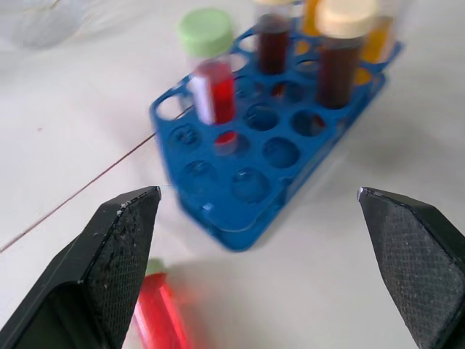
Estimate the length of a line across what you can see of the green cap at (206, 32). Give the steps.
Physical size ~ 3.2 cm
Edges: (181, 41), (231, 24)
Apparent size = sqrt((231 - 181)**2 + (41 - 24)**2) = 53 px
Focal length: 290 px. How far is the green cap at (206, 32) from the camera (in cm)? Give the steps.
Distance = focal length * physical size / apparent size = 290 * 3.2 / 53 = 17.5 cm
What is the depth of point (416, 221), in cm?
6.9
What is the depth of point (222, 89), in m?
0.200
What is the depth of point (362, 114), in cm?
27.7
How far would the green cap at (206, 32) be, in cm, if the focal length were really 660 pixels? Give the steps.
Distance = focal length * physical size / apparent size = 660 * 3.2 / 53 = 39.8 cm
